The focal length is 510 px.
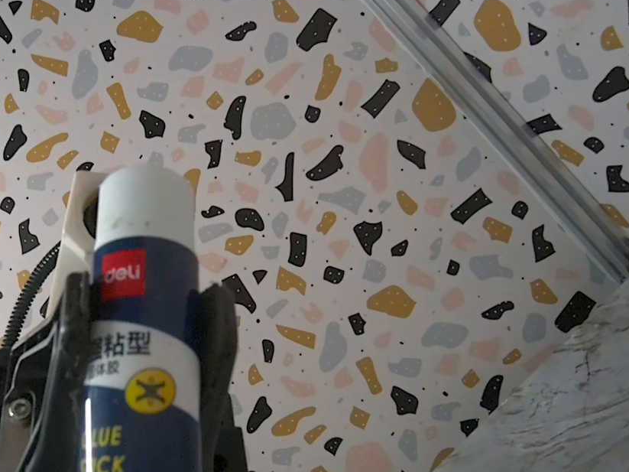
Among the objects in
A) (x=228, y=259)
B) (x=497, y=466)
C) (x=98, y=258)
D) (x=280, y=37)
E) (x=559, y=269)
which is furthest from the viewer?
(x=559, y=269)

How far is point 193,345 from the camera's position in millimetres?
102

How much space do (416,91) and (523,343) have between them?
35.5 cm

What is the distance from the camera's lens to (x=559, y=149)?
2.623 ft

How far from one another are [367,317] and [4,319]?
51.3cm

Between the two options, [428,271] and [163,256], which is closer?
[163,256]

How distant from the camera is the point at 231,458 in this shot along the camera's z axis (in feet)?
0.569

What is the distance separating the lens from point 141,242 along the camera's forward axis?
0.332ft

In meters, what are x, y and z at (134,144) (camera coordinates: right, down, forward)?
(-0.257, -0.123, 0.715)

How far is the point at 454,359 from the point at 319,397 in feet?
0.620

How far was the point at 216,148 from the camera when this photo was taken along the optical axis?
74.1 centimetres

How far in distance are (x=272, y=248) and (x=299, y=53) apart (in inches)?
10.12

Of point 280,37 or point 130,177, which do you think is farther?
point 280,37

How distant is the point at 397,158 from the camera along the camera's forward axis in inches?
31.27

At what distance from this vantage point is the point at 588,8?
2.136 feet

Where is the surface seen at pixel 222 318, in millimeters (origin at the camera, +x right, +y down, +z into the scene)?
(-19, 16, 104)

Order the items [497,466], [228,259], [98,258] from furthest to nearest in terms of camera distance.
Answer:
[228,259]
[497,466]
[98,258]

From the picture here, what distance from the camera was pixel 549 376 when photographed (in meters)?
0.697

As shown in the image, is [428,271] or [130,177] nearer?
[130,177]

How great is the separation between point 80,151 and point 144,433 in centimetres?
69.7

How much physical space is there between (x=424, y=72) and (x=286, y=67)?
186 millimetres

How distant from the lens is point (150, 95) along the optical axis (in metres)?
0.728

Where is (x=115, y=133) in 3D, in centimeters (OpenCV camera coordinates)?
(-28.3, -13.9, 71.1)
